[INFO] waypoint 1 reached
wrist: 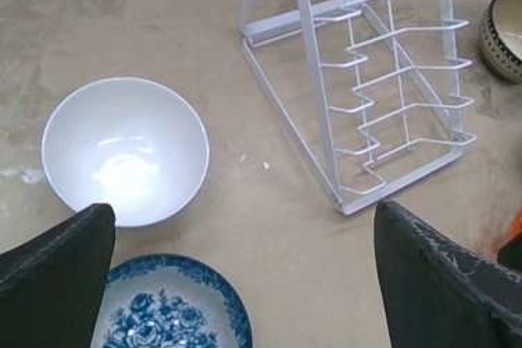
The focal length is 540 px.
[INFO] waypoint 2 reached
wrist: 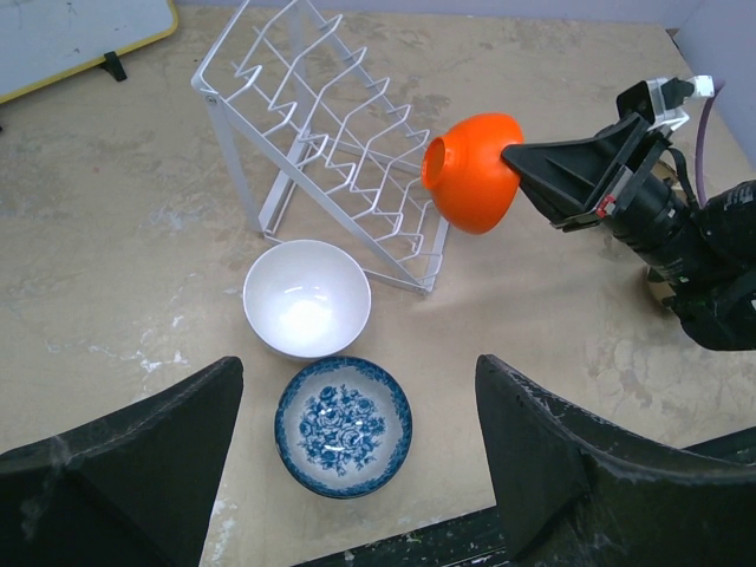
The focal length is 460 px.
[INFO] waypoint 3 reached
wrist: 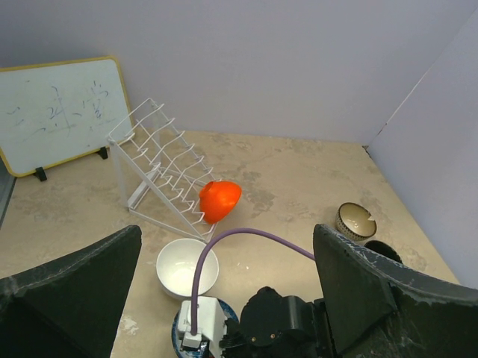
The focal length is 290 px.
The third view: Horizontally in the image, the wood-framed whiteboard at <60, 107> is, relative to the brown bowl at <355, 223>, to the left.
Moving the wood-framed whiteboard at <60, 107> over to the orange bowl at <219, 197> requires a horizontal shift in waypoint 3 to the right.
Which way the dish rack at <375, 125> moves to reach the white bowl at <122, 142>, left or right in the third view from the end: left.
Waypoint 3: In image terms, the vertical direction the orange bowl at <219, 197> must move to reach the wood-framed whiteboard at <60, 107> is up.
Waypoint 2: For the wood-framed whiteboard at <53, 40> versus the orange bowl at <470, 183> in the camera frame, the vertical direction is up.
